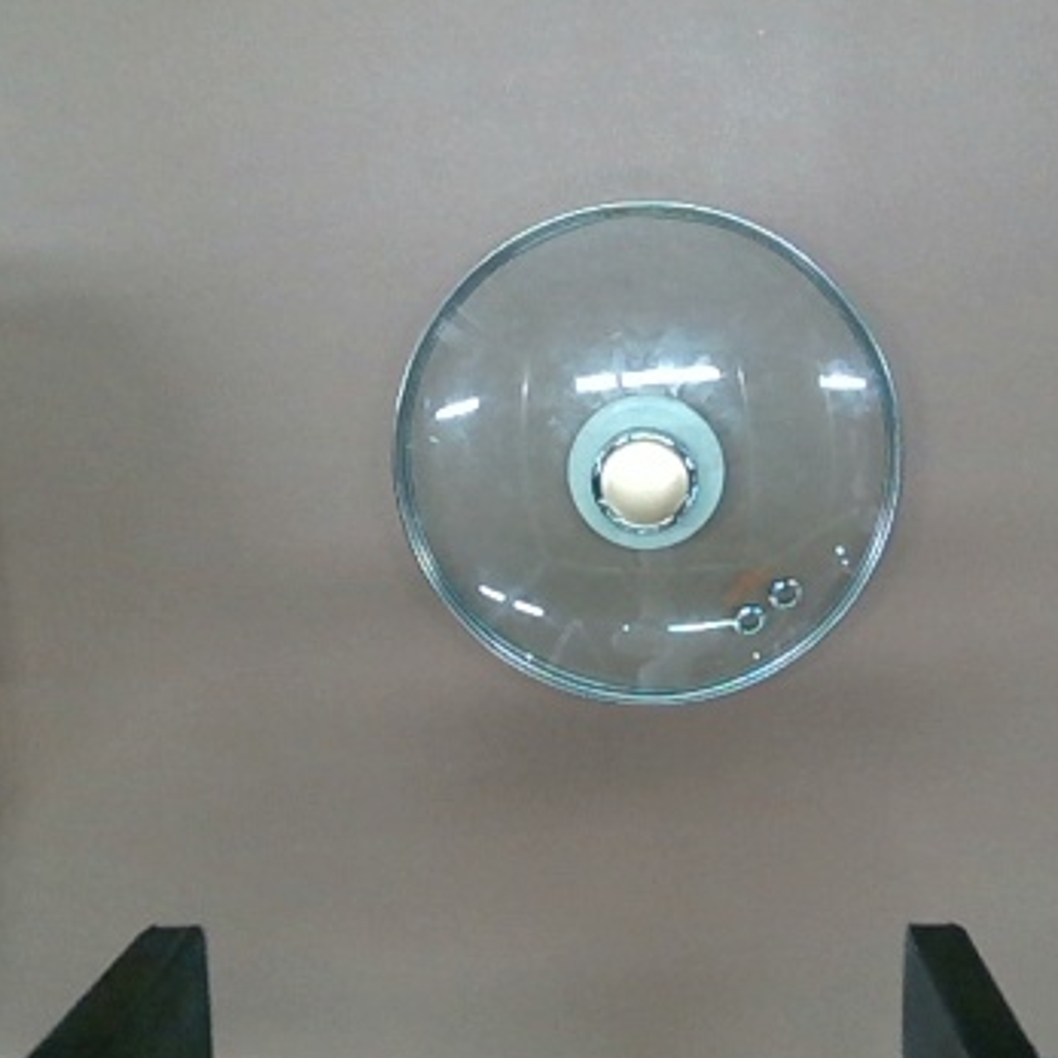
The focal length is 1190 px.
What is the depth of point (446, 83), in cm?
53.4
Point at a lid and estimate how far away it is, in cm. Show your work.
Position in the image: (647, 461)
Edges: (397, 452), (897, 452)
Size in the image = 897 - 397 = 500 px
Real size ≈ 23.6 cm
Depth = focal length · real size / size in the image = 1190 · 23.6 / 500 = 56.2 cm
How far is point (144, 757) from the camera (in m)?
0.598
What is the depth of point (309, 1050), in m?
0.623
